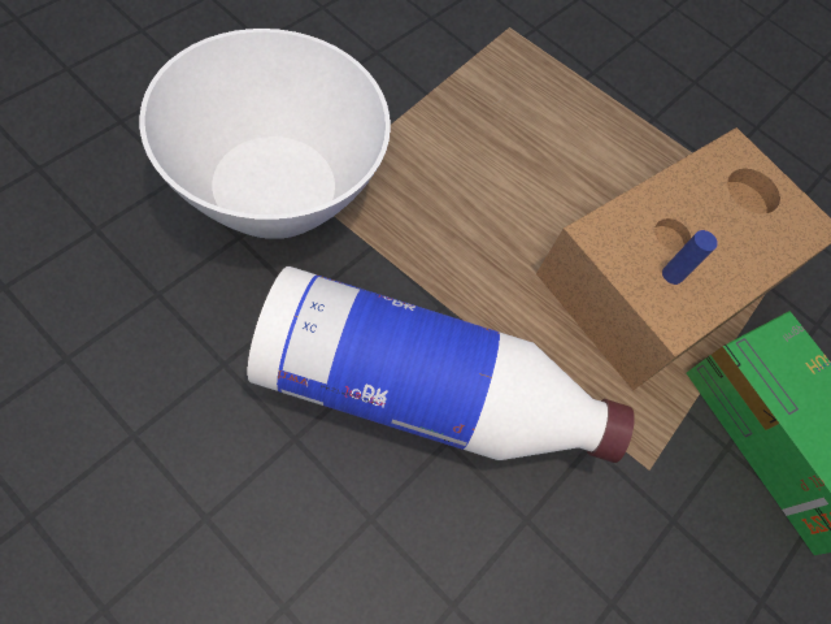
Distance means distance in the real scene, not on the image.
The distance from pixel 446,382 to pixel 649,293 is 0.128 meters.
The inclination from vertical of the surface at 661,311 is 90°.
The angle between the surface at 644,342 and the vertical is 0°.
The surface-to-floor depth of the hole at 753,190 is 0.013 meters.
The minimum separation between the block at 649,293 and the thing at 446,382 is 0.030 meters.
